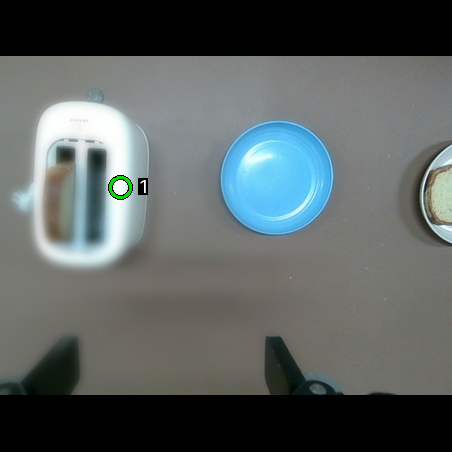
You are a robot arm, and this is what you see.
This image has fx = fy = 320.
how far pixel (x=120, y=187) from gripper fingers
11.3 in
